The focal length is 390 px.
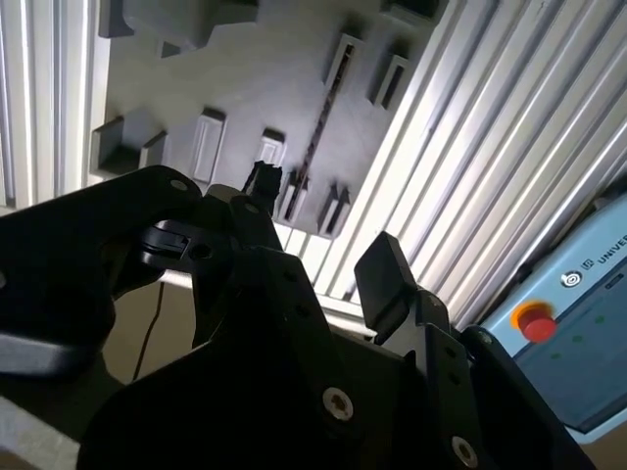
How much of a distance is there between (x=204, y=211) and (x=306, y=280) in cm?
3.6

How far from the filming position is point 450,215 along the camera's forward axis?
1.120 feet

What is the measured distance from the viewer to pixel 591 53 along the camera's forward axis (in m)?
0.274

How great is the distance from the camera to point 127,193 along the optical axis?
8.7cm

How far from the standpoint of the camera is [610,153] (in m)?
0.311

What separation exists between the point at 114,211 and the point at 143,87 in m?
0.237

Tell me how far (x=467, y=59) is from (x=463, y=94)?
0.081 ft

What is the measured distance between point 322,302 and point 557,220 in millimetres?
229

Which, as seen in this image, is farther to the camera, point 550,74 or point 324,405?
point 550,74

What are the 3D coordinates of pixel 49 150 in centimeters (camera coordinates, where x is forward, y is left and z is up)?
(31.2, 21.4, 6.8)

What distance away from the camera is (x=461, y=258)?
14.34 inches

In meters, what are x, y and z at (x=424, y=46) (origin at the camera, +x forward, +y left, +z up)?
(0.266, -0.078, 0.130)

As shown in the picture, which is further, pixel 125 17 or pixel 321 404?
pixel 125 17

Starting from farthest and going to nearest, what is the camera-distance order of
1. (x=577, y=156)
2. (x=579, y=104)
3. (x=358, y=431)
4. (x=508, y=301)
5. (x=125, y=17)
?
(x=508, y=301) > (x=577, y=156) > (x=579, y=104) > (x=125, y=17) > (x=358, y=431)

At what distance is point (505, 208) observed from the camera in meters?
0.337

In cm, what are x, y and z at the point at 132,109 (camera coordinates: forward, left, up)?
(28.8, 13.5, 9.4)

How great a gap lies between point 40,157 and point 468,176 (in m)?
0.354

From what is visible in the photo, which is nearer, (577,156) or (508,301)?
(577,156)

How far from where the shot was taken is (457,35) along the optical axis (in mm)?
269

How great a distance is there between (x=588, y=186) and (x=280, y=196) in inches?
10.25

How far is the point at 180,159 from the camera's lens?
1.006 ft

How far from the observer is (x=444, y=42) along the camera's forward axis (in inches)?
10.69

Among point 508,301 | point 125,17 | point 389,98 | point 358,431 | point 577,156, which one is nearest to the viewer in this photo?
point 358,431
